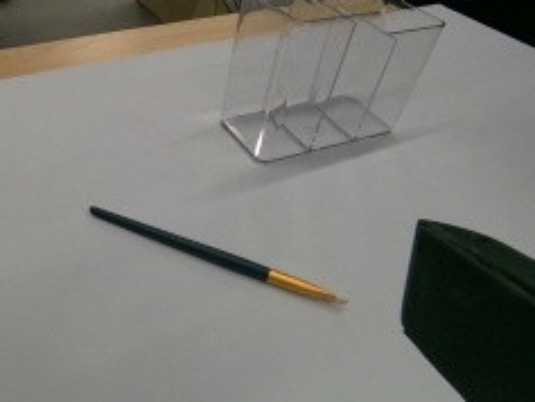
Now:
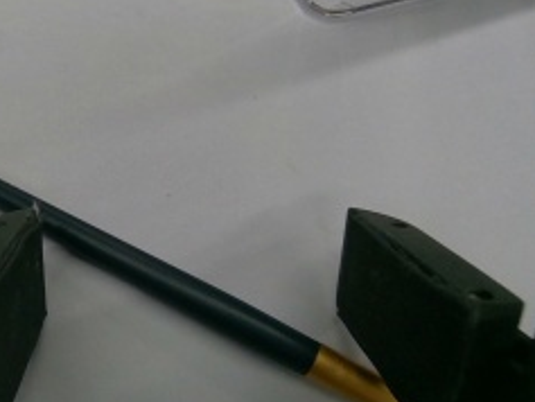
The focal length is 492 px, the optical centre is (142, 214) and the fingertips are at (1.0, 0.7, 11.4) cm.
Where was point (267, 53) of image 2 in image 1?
[238, 177]
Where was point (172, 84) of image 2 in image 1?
[199, 190]
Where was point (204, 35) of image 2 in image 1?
[210, 171]
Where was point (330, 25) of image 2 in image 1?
[265, 167]
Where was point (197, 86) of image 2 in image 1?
[210, 190]
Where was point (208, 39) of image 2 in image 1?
[212, 173]
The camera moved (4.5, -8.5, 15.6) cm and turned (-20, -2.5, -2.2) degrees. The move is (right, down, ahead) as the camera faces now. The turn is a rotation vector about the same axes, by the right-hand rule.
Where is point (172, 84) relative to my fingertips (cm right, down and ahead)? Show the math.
Same point in image 1: (199, 190)
Lens distortion: small
Corrected for the turn = (199, 190) rotated by (20, 2.5, 2.2) degrees = (231, 9)
Parallax in y = 9 - 84 = -75 px
Pixels from centre = 9 - 214 = -205 px
Depth = (focal length * move down - pixels from centre * move ahead) / parallax = (492 * (-8.5) - (-205) * 15.6) / (-75) = (-4182 - (-3198)) / (-75) = -984 / (-75) = 13.1 cm
Right of the camera = (x - centre x) * depth / focal length = (172 - 142) * 13.1 / 492 = 0.8 cm
Down from the camera = (y - centre y) * depth / focal length = (84 - 214) * 13.1 / 492 = -3.5 cm
Offset = (right, down, depth) - fingertips = (0.8, -3.5, 13.1) - (1.0, 0.7, 11.4) = (-0.2, -4.2, 1.7) cm
Between the fingers? no
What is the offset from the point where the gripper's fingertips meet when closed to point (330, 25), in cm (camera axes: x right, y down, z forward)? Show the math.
Same point in image 1: (265, 167)
Lens distortion: small
Corrected for the turn = (265, 167) rotated by (20, 2.5, 2.2) degrees = (308, -16)
Parallax in y = -16 - 25 = -41 px
Pixels from centre = -16 - 214 = -230 px
Depth = (focal length * move down - pixels from centre * move ahead) / parallax = (492 * (-8.5) - (-230) * 15.6) / (-41) = (-4182 - (-3588)) / (-41) = -594 / (-41) = 14.5 cm
Right of the camera = (x - centre x) * depth / focal length = (330 - 142) * 14.5 / 492 = 5.5 cm
Down from the camera = (y - centre y) * depth / focal length = (25 - 214) * 14.5 / 492 = -5.6 cm
Offset = (right, down, depth) - fingertips = (5.5, -5.6, 14.5) - (1.0, 0.7, 11.4) = (4.5, -6.3, 3.1) cm
Between the fingers? no
